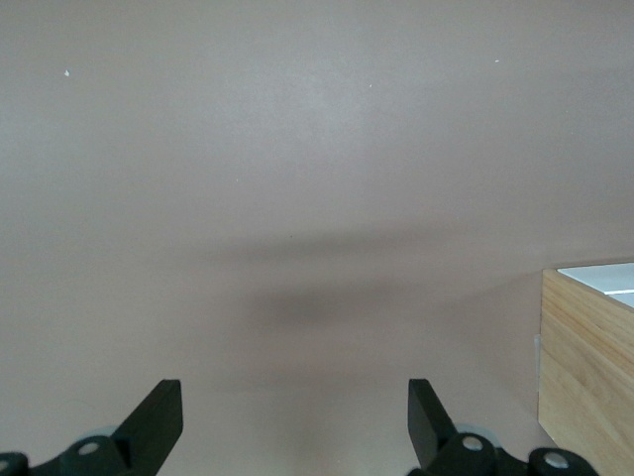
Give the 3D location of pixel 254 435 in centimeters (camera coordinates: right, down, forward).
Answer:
(-10.7, 31.3, 61.8)

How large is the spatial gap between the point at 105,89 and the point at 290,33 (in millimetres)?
255

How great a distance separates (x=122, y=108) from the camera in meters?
0.508

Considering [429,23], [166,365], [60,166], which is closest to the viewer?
[429,23]

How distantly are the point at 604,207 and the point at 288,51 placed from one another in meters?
0.484

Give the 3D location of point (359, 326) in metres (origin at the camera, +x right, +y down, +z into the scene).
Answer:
(0.059, 0.127, 0.577)

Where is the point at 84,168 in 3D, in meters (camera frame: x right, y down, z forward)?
(-0.325, -0.102, 0.526)

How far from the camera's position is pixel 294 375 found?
59.4 cm

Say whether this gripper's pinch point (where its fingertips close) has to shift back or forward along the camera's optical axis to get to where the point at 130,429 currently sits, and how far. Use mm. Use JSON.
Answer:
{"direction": "back", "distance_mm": 46}

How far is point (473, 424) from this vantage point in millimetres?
612

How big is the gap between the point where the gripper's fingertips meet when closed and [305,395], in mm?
473

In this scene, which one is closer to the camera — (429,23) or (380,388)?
(429,23)

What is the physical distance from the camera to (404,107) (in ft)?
1.655

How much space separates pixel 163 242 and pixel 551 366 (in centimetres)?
59.1

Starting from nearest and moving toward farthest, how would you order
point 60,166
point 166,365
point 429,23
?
point 429,23 < point 60,166 < point 166,365

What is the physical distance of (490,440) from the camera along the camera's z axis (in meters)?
0.613

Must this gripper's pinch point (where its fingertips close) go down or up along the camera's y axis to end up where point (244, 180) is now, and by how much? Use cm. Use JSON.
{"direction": "up", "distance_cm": 14.7}

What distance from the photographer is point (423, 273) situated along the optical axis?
557mm

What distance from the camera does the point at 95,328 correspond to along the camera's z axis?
22.77 inches

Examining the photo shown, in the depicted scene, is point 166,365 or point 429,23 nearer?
point 429,23

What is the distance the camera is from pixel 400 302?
568 millimetres

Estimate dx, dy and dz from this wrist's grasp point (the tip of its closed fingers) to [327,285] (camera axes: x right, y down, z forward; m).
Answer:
(0.021, 0.000, 0.398)

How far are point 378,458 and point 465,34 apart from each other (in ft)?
2.106

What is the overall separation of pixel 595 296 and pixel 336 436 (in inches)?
16.78

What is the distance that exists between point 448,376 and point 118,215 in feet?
1.790

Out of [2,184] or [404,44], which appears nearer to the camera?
[404,44]

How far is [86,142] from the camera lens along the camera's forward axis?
0.518 m
